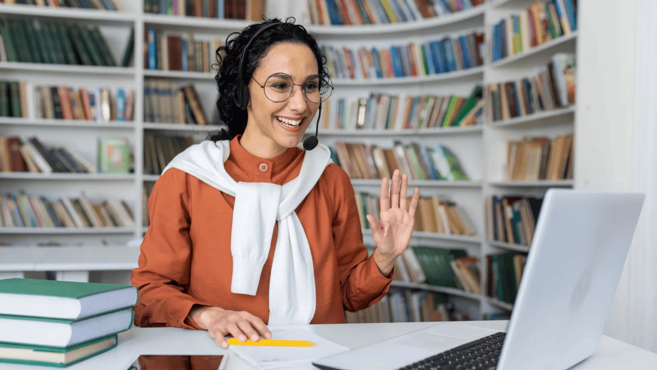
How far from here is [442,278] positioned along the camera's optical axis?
3443mm

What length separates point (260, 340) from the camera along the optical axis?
916mm

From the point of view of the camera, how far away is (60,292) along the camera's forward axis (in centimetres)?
81

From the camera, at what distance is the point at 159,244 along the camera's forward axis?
123 centimetres

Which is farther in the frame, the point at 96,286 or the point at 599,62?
the point at 599,62

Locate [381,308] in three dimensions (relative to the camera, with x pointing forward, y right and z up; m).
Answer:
(3.54, 0.37, -0.85)

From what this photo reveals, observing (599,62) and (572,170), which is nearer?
(599,62)

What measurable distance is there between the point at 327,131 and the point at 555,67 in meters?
1.57

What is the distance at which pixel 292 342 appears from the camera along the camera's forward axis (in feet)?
2.96

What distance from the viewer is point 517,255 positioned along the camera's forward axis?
3.01 metres

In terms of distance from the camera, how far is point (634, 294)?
203cm

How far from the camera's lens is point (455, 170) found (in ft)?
11.7

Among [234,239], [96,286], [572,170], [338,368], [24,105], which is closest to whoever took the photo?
[338,368]

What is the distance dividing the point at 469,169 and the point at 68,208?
9.17 ft

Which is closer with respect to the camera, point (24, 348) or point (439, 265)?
point (24, 348)

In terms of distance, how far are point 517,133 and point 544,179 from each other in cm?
54

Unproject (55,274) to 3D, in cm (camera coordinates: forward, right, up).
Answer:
(222, -118, -39)

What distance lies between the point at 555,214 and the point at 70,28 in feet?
11.9

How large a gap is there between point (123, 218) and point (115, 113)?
739 mm

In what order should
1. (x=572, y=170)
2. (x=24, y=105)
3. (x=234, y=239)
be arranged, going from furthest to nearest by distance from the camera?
(x=24, y=105)
(x=572, y=170)
(x=234, y=239)

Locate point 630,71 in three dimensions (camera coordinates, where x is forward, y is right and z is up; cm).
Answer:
(210, 123, 46)

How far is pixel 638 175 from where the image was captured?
2.03 meters

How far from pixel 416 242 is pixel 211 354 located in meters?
3.12
